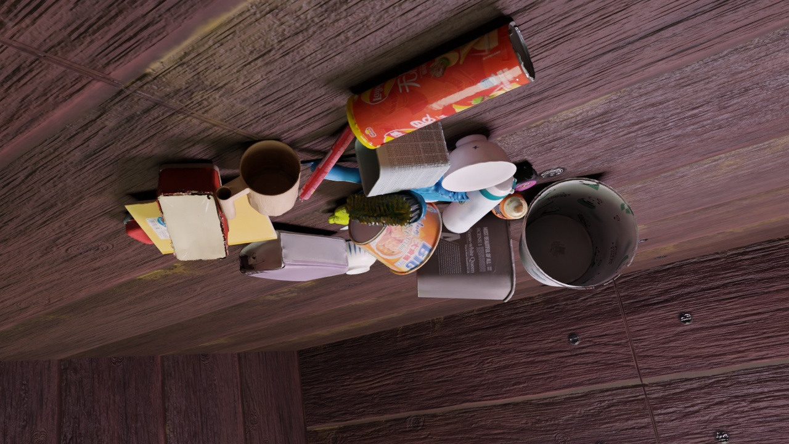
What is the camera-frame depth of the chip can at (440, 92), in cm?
66.2
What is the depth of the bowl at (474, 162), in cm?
89.7
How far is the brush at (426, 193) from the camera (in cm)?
93.1
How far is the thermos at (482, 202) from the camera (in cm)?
109.6
